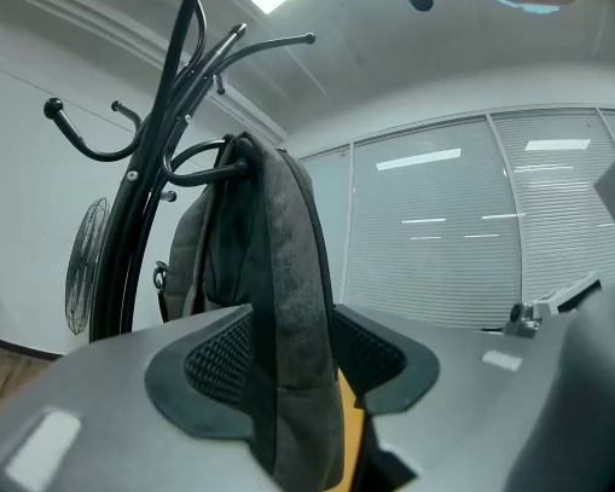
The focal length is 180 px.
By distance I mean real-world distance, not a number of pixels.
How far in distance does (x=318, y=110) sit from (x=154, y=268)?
2167 millimetres

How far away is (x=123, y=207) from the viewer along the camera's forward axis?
126mm

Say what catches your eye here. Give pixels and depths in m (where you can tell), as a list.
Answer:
- backpack [279,314]
- coat rack [164,144]: 0.147 m
- fan [87,265]

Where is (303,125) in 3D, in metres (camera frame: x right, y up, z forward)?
(-0.022, 1.279, 1.682)

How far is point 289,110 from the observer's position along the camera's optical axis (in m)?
1.86

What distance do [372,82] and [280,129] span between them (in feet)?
3.44

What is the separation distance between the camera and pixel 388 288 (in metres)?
1.06

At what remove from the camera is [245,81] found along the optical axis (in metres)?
1.46

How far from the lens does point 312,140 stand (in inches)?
62.05

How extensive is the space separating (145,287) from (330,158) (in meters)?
1.88

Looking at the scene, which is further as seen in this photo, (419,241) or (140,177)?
(419,241)

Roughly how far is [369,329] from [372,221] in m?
1.20

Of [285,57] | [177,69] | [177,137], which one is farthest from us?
[285,57]

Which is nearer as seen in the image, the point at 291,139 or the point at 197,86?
the point at 197,86

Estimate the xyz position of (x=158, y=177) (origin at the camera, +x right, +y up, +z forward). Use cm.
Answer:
(-16.4, 7.2, 15.5)

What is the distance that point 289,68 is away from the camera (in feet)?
4.89

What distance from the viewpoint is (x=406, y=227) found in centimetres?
104.9

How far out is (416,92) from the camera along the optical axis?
1.05 meters
